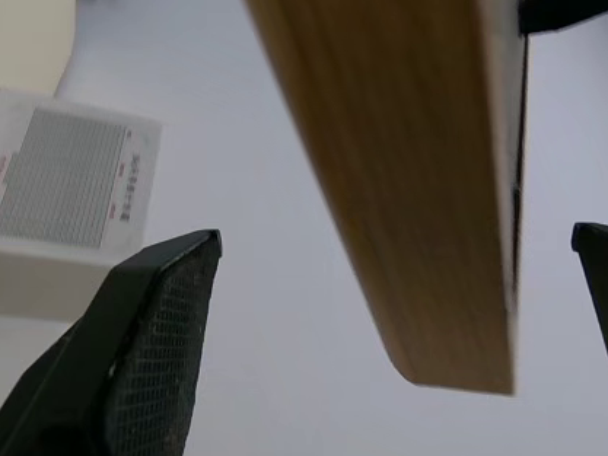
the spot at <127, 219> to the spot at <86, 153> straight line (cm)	7
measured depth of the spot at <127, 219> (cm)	47
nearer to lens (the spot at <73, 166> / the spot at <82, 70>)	spot at <73, 166>
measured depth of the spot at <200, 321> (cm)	10
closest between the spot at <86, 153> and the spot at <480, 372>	spot at <480, 372>
